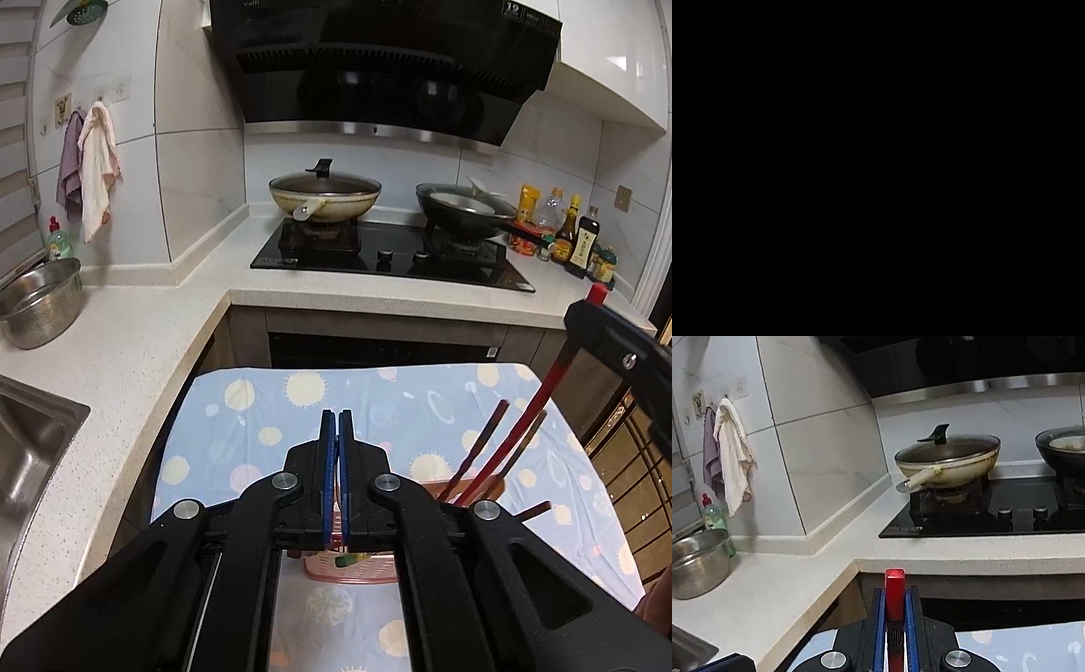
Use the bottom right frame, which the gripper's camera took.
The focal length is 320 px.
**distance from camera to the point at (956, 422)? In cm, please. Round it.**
113

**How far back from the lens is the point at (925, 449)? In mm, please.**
903

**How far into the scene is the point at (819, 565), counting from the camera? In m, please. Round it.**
0.77

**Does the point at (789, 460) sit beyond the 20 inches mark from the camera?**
yes

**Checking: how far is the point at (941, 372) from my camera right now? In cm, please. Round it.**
99

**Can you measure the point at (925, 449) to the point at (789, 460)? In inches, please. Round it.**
15

